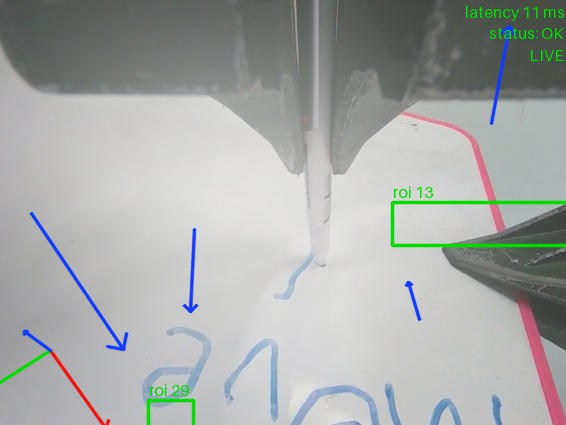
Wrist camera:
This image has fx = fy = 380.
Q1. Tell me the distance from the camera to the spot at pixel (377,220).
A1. about 21.2 centimetres

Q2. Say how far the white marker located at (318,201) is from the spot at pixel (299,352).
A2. about 5.9 centimetres

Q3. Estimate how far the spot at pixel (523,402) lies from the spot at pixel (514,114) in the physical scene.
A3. about 28.2 centimetres

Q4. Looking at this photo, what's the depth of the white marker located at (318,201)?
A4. about 14.8 centimetres

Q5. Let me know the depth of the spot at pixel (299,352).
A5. about 14.7 centimetres

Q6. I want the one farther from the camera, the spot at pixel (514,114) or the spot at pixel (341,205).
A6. the spot at pixel (514,114)

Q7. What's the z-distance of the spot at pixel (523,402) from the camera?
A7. about 14.3 centimetres

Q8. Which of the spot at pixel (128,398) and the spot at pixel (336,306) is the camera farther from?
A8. the spot at pixel (336,306)

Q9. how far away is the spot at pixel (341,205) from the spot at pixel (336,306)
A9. about 7.0 centimetres

